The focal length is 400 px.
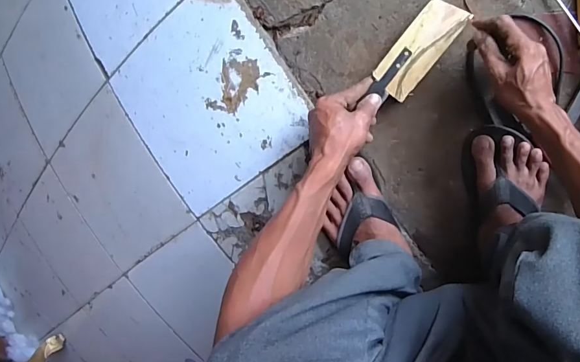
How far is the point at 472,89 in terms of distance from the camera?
1.636ft

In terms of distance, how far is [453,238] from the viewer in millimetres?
594

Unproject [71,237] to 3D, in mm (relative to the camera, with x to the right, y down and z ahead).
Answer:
(-532, 150, 846)

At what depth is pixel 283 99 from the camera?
57.8cm

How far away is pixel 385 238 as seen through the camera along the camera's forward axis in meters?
0.555

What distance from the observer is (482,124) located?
512 mm

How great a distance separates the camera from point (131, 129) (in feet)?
2.230

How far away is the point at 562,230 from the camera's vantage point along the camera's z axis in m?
0.239

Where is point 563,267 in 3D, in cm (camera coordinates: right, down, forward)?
(17.2, 6.5, 21.2)

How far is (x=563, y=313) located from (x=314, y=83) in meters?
0.459

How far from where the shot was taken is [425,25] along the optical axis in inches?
18.17

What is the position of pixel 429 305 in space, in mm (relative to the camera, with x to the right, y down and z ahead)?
(157, 154, 439)

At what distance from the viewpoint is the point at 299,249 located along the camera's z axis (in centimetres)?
44.6

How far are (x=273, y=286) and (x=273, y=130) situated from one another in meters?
0.258

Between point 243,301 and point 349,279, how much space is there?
0.115m
